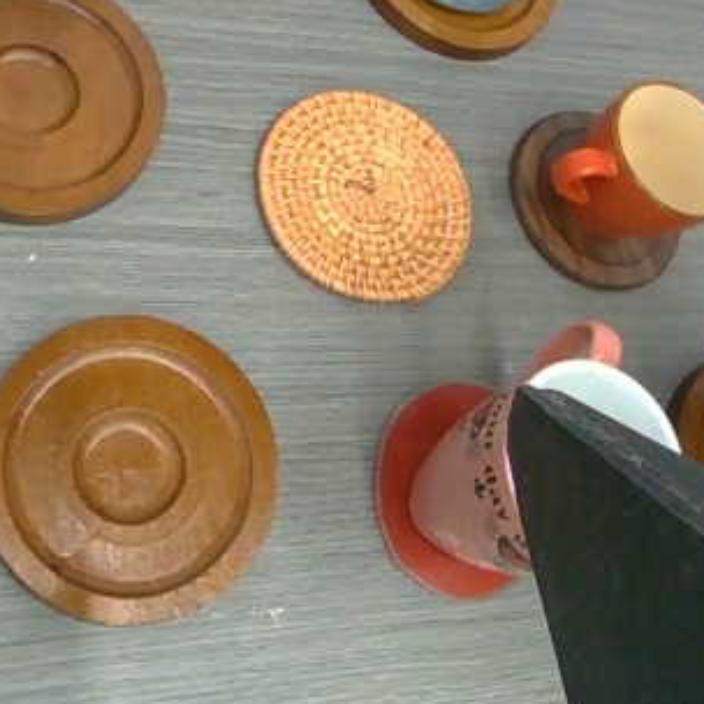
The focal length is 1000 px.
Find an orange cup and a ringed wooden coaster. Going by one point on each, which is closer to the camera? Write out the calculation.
Orange cup: pixel (654, 177), depth: about 40.5 cm
Ringed wooden coaster: pixel (128, 462), depth: about 35.7 cm
Depths: 35.7 < 40.5
Closer to the camera: ringed wooden coaster
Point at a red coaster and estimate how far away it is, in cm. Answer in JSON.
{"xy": [427, 415], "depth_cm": 40.2}
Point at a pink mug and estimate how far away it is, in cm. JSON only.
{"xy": [462, 501], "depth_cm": 33.9}
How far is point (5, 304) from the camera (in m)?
0.37
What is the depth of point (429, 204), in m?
0.43
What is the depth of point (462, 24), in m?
0.47
